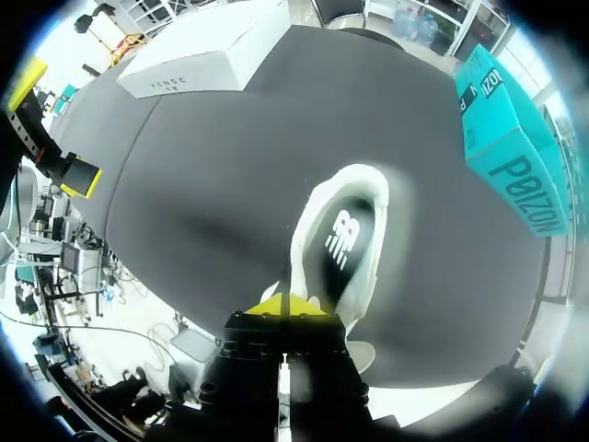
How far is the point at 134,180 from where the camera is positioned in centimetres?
30.5

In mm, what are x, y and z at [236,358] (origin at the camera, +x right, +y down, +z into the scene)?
(-20, 52, 59)

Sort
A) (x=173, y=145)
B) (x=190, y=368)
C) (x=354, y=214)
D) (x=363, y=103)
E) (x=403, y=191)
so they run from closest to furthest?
(x=354, y=214)
(x=403, y=191)
(x=363, y=103)
(x=173, y=145)
(x=190, y=368)

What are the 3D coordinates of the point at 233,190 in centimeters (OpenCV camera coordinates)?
(-8.0, -4.8, 27.3)

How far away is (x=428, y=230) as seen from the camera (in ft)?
0.77

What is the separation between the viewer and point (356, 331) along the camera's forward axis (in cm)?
23.2

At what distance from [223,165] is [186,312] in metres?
0.25

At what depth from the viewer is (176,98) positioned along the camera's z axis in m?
0.32

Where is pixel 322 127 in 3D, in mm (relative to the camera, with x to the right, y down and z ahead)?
(52, -145, 267)

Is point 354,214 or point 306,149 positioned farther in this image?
point 306,149

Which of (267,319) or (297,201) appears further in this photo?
(297,201)

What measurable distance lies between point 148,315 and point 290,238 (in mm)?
1535

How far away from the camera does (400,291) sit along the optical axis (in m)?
0.23

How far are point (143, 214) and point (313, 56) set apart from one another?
1.503ft

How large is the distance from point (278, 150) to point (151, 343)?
1764 millimetres

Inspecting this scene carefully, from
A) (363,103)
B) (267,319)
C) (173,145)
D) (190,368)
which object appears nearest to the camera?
(267,319)

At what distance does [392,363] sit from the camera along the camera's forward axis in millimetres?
217

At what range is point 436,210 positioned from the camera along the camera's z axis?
0.770 feet

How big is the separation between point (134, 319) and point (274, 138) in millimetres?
1800

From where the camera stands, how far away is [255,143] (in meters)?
0.28

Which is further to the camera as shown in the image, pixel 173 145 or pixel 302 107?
pixel 173 145

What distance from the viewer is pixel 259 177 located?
27.0 centimetres

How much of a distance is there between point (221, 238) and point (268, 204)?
8.4 centimetres
